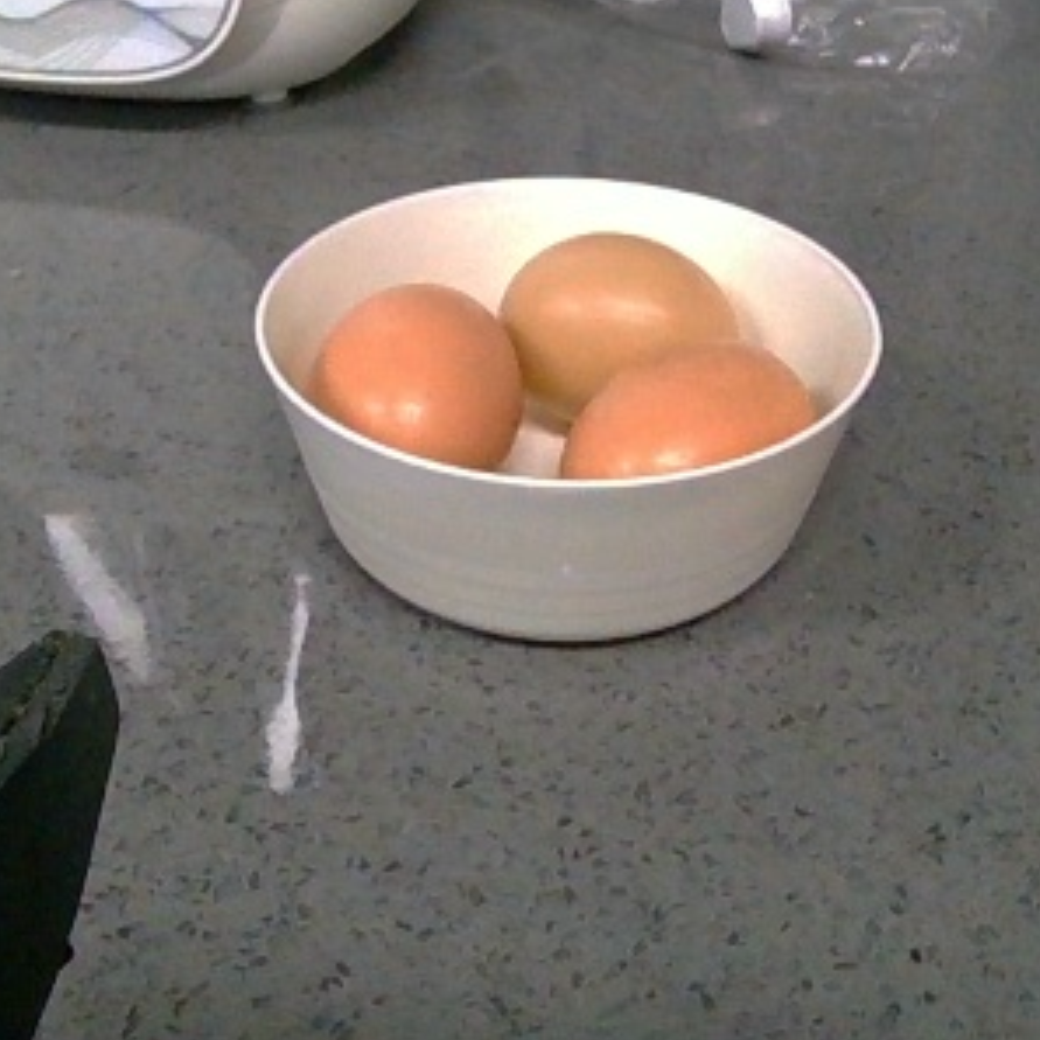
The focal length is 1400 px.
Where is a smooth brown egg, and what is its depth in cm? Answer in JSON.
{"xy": [698, 407], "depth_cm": 24.7}
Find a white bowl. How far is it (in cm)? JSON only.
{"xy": [520, 555], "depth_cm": 23.2}
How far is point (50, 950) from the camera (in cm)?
9.2
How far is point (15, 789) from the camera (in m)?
0.085
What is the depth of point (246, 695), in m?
0.242
